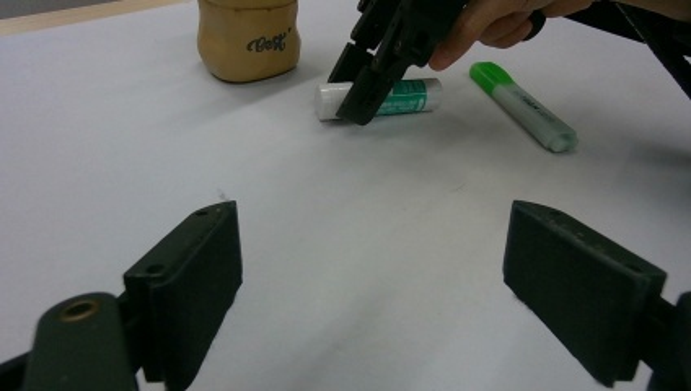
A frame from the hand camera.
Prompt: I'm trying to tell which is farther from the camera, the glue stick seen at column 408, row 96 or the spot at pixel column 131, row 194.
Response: the glue stick seen at column 408, row 96

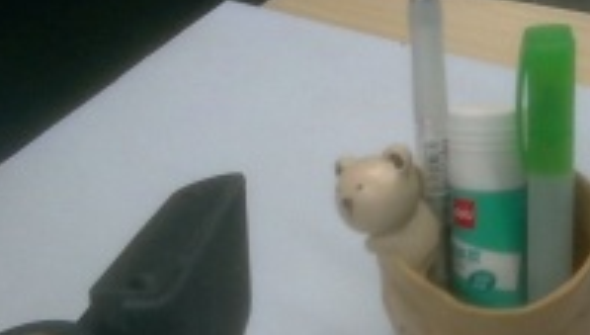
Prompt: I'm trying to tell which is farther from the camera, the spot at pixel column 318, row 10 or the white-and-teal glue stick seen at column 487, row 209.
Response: the spot at pixel column 318, row 10

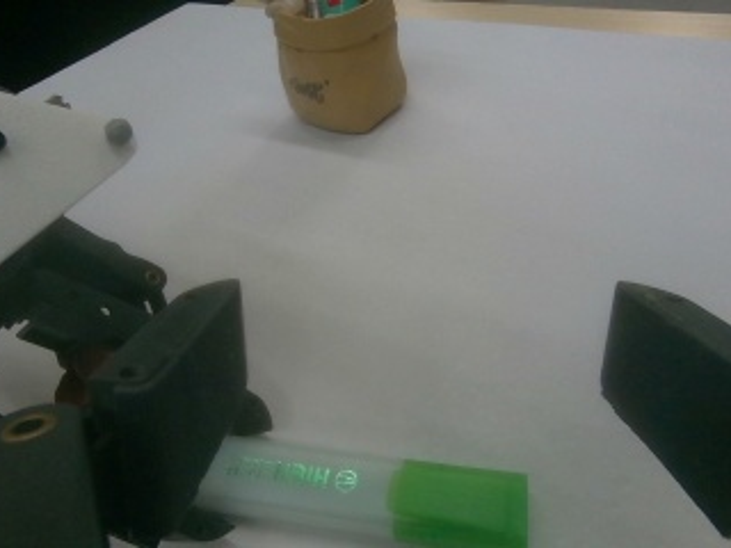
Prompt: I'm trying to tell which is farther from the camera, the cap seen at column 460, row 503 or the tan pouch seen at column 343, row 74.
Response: the tan pouch

